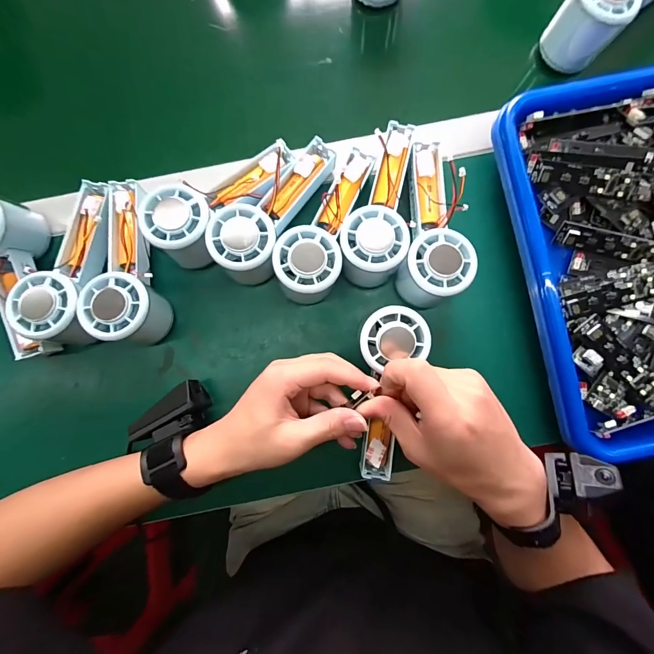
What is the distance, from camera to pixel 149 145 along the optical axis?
1328 mm

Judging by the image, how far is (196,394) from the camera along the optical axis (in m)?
0.309

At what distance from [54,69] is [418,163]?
120.8cm

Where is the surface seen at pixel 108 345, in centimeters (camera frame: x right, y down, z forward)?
(-21.7, 1.8, 33.7)

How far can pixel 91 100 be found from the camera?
42.28 inches

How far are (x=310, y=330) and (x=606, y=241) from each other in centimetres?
28.1

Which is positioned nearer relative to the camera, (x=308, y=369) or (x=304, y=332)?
(x=308, y=369)

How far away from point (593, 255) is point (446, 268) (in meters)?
0.156

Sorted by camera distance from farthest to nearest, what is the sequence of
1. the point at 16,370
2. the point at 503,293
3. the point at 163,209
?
1. the point at 16,370
2. the point at 503,293
3. the point at 163,209

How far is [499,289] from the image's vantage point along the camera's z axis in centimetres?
33.3

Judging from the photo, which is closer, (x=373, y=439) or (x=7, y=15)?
(x=373, y=439)

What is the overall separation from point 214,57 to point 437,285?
1490 mm

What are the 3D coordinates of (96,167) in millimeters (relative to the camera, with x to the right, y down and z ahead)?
(-815, -564, 1199)

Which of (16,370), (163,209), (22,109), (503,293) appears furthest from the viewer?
(22,109)

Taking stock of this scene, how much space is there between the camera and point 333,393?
29.6cm

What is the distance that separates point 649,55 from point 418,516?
2.887ft

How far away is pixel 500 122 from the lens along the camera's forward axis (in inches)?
12.15

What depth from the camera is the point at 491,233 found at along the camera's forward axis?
0.333 m

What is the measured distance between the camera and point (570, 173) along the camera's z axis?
0.301 metres

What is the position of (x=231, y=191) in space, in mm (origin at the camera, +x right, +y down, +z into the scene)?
(-88, -125, 312)

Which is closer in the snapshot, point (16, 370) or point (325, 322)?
point (325, 322)

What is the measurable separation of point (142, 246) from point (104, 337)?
8.9 centimetres

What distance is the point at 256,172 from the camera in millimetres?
316
